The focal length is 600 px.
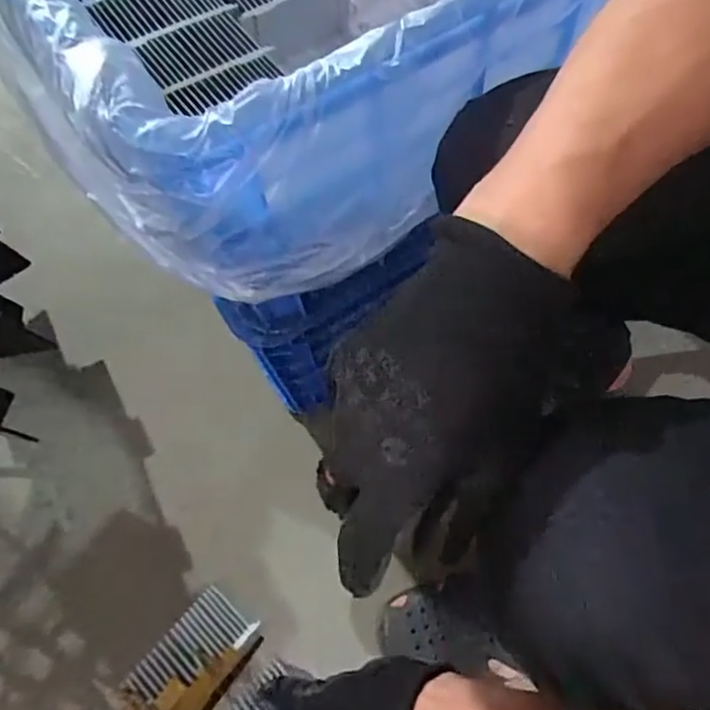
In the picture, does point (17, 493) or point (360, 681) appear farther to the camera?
point (17, 493)

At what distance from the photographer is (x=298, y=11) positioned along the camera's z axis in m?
0.48

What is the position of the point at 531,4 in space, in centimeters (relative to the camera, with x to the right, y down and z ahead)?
(10.0, -19.6, 30.1)

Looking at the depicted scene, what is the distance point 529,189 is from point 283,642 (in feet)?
1.98

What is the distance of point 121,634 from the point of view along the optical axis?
0.70m

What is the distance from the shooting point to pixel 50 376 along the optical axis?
0.79 metres

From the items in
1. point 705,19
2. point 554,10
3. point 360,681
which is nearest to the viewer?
point 705,19

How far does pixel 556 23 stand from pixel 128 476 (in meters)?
0.65

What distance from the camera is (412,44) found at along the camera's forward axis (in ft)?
0.91

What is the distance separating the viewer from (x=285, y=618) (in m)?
0.70

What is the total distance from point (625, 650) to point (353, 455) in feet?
0.41

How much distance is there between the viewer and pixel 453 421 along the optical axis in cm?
25.4

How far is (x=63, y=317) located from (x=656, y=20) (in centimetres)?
79.2

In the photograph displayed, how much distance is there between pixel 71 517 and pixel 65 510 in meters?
0.01

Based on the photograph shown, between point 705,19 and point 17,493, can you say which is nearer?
point 705,19

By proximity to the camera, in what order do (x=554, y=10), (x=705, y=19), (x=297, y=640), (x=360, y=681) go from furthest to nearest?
(x=297, y=640), (x=360, y=681), (x=554, y=10), (x=705, y=19)

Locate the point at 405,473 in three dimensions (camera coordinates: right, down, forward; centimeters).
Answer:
(2.1, 4.1, 23.2)

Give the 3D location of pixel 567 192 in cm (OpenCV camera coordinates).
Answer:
(8.3, -6.2, 21.5)

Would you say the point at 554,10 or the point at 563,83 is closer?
the point at 563,83

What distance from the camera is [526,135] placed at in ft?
0.80

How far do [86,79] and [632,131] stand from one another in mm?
239

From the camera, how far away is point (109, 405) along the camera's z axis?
0.78 meters

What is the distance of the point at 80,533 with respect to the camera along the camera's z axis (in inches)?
28.60
